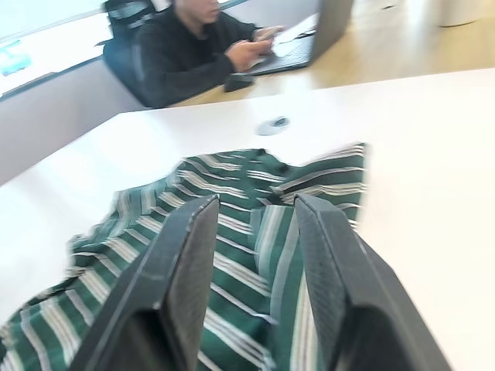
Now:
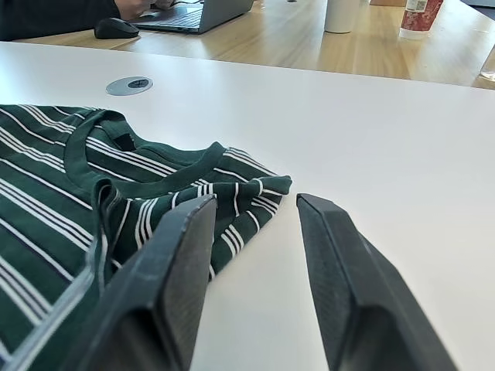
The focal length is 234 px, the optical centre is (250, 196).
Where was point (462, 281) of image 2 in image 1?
out of view
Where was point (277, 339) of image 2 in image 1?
out of view
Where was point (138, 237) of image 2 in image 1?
hidden
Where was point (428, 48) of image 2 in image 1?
out of view
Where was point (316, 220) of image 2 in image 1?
on the gripper
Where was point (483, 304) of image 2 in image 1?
out of view
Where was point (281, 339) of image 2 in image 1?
out of view
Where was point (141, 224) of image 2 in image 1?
hidden
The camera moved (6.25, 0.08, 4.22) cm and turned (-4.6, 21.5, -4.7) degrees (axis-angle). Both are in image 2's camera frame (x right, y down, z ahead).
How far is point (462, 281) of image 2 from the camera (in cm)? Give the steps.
Same point in image 1: out of view, so can't triangulate
Estimated depth ≈ 13.3 cm
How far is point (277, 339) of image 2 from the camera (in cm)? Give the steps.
Same point in image 1: out of view, so can't triangulate
Estimated depth ≈ 11.3 cm
